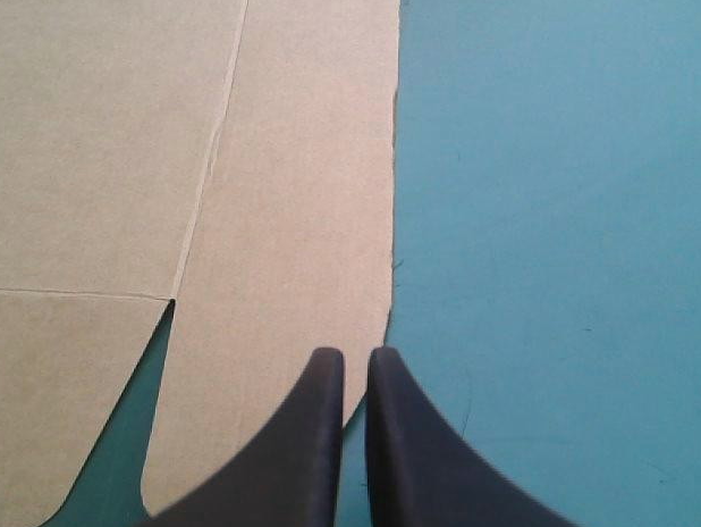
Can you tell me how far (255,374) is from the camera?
9.29 inches

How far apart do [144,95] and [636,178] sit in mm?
258

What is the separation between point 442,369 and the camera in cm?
23.7

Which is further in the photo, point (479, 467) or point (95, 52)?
point (95, 52)

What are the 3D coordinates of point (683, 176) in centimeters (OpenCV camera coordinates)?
(16.2, -4.2, 27.4)

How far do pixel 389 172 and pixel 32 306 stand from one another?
17.4cm

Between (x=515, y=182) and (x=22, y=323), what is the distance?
235 millimetres

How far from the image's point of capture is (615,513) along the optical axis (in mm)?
213

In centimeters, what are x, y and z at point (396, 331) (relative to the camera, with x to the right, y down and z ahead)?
(2.0, 2.9, 24.5)

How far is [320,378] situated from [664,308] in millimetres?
202

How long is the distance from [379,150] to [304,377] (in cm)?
19.8

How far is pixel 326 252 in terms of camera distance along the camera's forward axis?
25.9cm

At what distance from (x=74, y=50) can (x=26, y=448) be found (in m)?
0.219

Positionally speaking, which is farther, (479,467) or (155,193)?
(155,193)

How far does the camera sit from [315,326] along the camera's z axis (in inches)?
9.61

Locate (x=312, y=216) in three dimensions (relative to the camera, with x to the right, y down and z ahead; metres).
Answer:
(-0.018, -0.023, 0.267)

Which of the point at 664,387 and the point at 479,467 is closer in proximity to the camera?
the point at 479,467

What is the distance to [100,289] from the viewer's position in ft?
0.832

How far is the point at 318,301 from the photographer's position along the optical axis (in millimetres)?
249

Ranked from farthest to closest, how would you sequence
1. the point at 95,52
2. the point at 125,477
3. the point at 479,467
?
1. the point at 95,52
2. the point at 125,477
3. the point at 479,467

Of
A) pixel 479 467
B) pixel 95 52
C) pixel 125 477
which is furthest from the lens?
pixel 95 52

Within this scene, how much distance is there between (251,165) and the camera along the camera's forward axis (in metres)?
0.282

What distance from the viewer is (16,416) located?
0.749 feet
